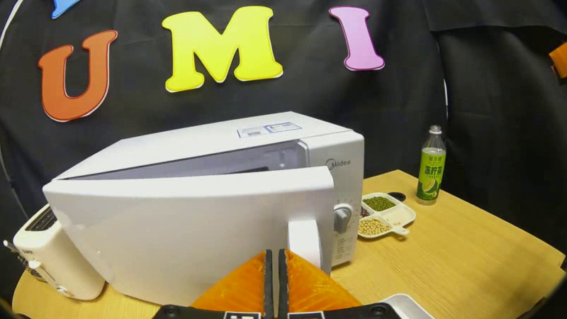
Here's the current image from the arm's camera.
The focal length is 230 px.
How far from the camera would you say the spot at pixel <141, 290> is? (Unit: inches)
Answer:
Estimated at 7.7 in.
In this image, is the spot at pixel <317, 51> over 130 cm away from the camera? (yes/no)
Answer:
no
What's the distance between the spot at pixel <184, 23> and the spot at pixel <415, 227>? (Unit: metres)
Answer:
They're about 0.812 m apart.
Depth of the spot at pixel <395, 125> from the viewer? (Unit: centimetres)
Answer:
Estimated at 71.9 cm.
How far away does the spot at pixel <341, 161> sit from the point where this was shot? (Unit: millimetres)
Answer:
Roughly 239 mm from the viewpoint.
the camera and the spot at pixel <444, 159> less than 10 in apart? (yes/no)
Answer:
no
